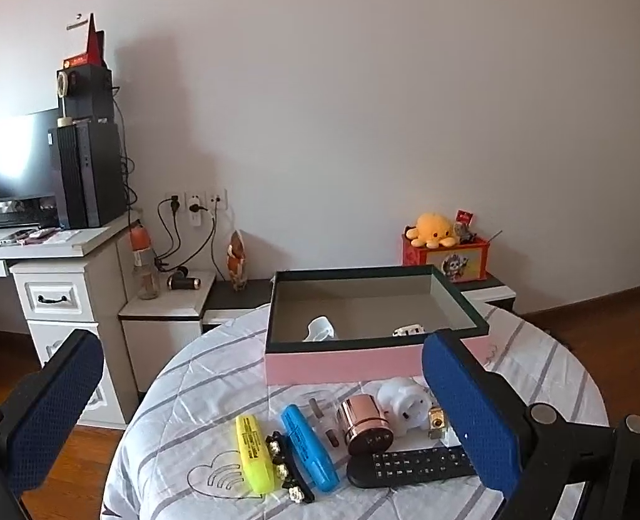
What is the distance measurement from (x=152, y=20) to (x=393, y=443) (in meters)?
1.64

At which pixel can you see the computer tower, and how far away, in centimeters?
[87, 175], 109.2 centimeters

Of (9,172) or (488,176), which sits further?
(488,176)

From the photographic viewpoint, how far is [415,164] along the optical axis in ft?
5.11

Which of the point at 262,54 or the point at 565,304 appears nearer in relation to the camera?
the point at 262,54

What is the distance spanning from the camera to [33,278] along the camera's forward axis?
963 mm

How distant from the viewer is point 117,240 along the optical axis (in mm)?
1229

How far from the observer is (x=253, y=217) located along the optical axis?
1543mm

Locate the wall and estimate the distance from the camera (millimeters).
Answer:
(331,59), 1389 millimeters

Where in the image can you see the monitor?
(9, 159)

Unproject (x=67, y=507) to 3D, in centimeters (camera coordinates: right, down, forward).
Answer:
(-72.4, 80.4, 81.6)

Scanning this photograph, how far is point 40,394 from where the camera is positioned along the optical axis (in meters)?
0.07

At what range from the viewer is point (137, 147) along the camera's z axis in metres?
1.40

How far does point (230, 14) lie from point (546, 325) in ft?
7.14

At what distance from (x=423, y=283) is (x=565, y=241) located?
62.95 inches

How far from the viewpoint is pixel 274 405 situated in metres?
0.41

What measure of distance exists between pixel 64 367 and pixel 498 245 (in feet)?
6.20

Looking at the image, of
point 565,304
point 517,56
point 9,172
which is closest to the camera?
point 9,172

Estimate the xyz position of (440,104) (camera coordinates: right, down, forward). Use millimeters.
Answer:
(531, -641, 1493)

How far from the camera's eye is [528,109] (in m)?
1.54
